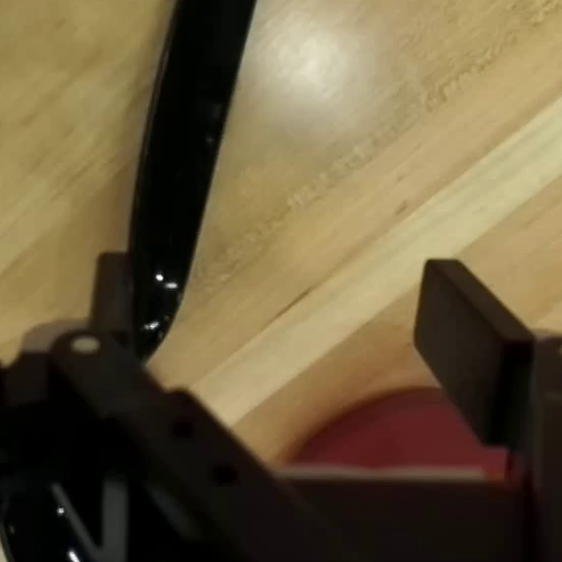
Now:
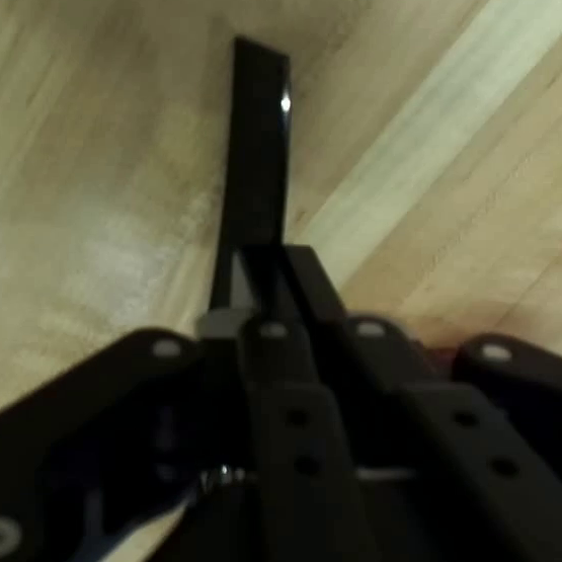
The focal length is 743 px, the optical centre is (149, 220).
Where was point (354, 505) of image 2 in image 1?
on the gripper
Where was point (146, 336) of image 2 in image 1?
on the gripper
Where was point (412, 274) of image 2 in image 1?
hidden
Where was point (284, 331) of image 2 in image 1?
on the gripper
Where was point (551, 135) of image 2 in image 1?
out of view
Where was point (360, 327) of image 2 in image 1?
on the gripper
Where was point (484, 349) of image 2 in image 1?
on the gripper
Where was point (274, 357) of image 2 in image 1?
on the gripper
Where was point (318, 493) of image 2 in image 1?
on the gripper
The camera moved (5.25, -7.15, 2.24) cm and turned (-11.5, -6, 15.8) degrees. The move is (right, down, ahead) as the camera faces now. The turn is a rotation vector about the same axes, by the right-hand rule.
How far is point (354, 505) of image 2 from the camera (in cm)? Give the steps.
Match in image 1: it moves with the camera, so can't triangulate
Estimated depth ~ 7.8 cm
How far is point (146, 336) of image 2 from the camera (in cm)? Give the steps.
Match in image 1: it moves with the camera, so can't triangulate
Estimated depth ~ 12.0 cm
